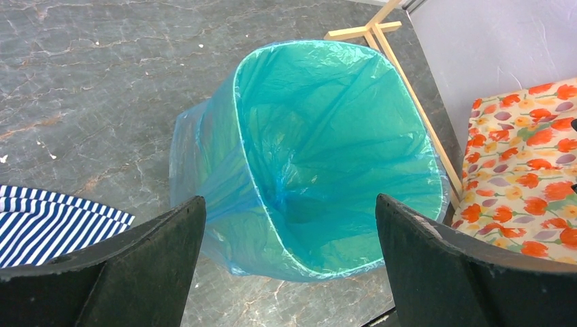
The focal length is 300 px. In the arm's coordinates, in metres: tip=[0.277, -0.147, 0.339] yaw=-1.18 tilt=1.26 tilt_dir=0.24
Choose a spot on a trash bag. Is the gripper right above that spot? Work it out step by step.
Trash bag: at (305, 139)
Going straight down, the gripper lands at: (229, 230)
Offset right in the image ≈ 0.134 m
Offset up in the image ≈ 0.155 m
Image right, in the arm's axes = (cos(yaw), sin(yaw)) = (cos(-1.18), sin(-1.18)) = (0.381, -0.925)
Image up, in the arm's axes = (-sin(yaw), cos(yaw)) = (0.925, 0.381)
Move = offset right * image right + offset up * image up = 0.134 * (0.381, -0.925) + 0.155 * (0.925, 0.381) = (0.194, -0.065) m
New position = tip + move = (0.277, -0.147) + (0.194, -0.065) = (0.471, -0.212) m
Distance to move = sqrt(0.194^2 + (-0.065)^2) = 0.205 m
Lined up (within 0.02 m)? 0.205 >= 0.02, so no
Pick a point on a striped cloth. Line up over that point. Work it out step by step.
Striped cloth: at (53, 223)
Going straight down, the gripper lands at: (229, 230)
Offset right in the image ≈ -0.171 m
Offset up in the image ≈ 0.023 m
Image right, in the arm's axes = (cos(yaw), sin(yaw)) = (cos(-1.18), sin(-1.18)) = (0.381, -0.925)
Image up, in the arm's axes = (-sin(yaw), cos(yaw)) = (0.925, 0.381)
Move = offset right * image right + offset up * image up = -0.171 * (0.381, -0.925) + 0.023 * (0.925, 0.381) = (-0.044, 0.167) m
New position = tip + move = (0.277, -0.147) + (-0.044, 0.167) = (0.233, 0.020) m
Distance to move = sqrt((-0.044)^2 + 0.167^2) = 0.173 m
Lined up before the move (within 0.02 m)? 0.173 >= 0.02, so no
